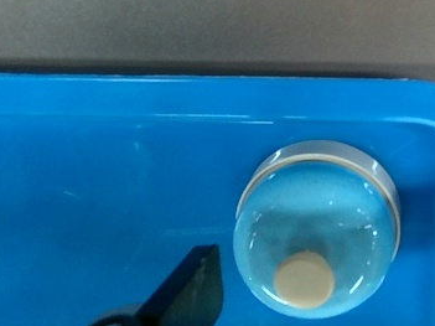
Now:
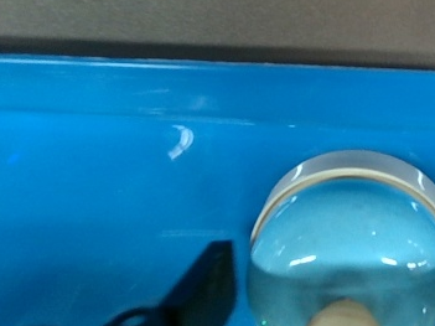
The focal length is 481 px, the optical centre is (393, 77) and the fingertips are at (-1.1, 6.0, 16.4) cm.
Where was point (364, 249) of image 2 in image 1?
[320, 212]
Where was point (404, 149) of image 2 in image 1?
[354, 138]
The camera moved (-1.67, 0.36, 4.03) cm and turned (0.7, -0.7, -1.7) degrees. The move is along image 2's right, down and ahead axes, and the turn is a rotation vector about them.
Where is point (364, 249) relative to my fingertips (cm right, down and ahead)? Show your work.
In image 1: (320, 212)
Lens distortion: small
Corrected for the turn = (320, 212) rotated by (-0.7, 0.7, 1.7) degrees = (322, 216)
Disparity in x = 322 - 364 = -42 px
Pixels from centre = 322 - 393 = -71 px
Depth = (focal length * move right - pixels from centre * move ahead) / disparity = (481 * (-1.67) - (-71) * 4.03) / (-42) = (-803.27 - (-286.13)) / (-42) = -517.14 / (-42) = 12.3 cm
Right of the camera = (x - centre x) * depth / focal length = (364 - 393) * 12.3 / 481 = -0.7 cm
Down from the camera = (y - centre y) * depth / focal length = (249 - 77) * 12.3 / 481 = 4.4 cm
Offset = (right, down, depth) - fingertips = (-0.7, 4.4, 12.3) - (-1.1, 6.0, 16.4) = (0.4, -1.6, -4.1) cm
Is that point where the fingertips would close? no
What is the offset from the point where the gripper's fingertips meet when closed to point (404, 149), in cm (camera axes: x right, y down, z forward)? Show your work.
In image 1: (354, 138)
Lens distortion: small
Corrected for the turn = (354, 138) rotated by (-0.7, 0.7, 1.7) degrees = (358, 143)
Disparity in x = 358 - 404 = -46 px
Pixels from centre = 358 - 393 = -35 px
Depth = (focal length * move right - pixels from centre * move ahead) / disparity = (481 * (-1.67) - (-35) * 4.03) / (-46) = (-803.27 - (-141.05)) / (-46) = -662.22 / (-46) = 14.4 cm
Right of the camera = (x - centre x) * depth / focal length = (404 - 393) * 14.4 / 481 = 0.3 cm
Down from the camera = (y - centre y) * depth / focal length = (149 - 77) * 14.4 / 481 = 2.2 cm
Offset = (right, down, depth) - fingertips = (0.3, 2.2, 14.4) - (-1.1, 6.0, 16.4) = (1.4, -3.8, -2.0) cm
Is that point where the fingertips would close? no
